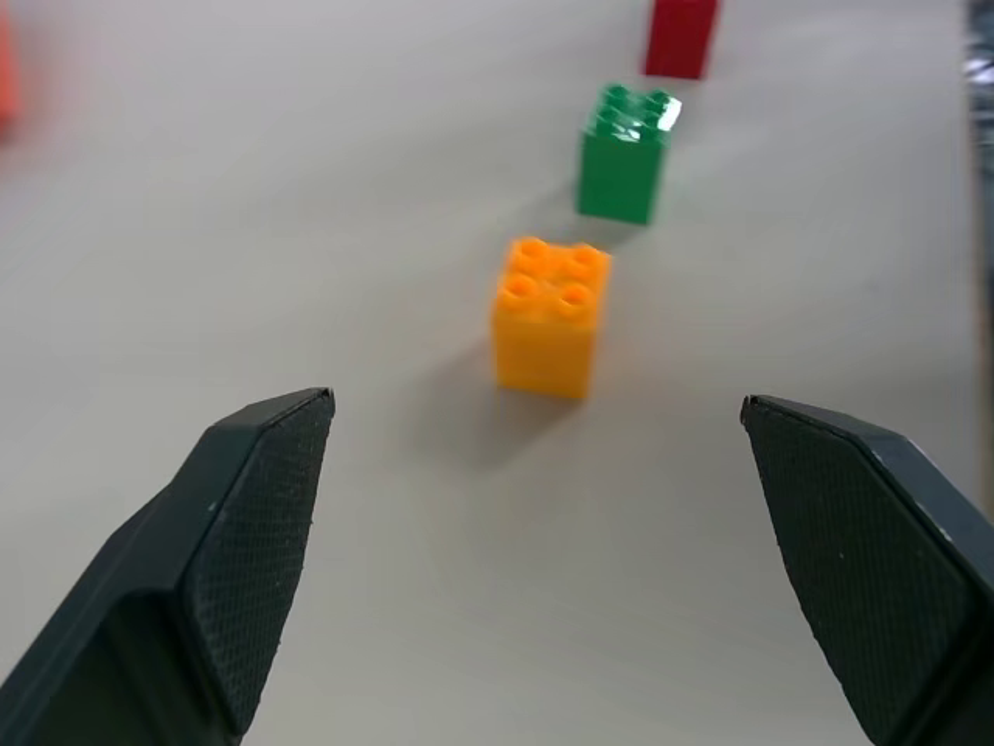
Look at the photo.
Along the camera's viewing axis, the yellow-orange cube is 18.9 centimetres out.
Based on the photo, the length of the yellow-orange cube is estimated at 4.8 centimetres.
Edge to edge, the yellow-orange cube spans 3.4 centimetres.
